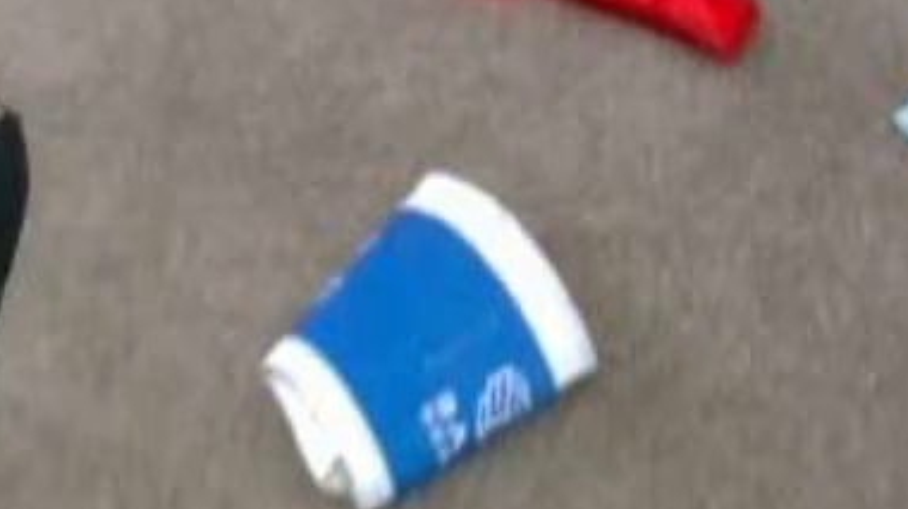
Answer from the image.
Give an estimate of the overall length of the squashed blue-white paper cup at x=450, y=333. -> around 123 mm
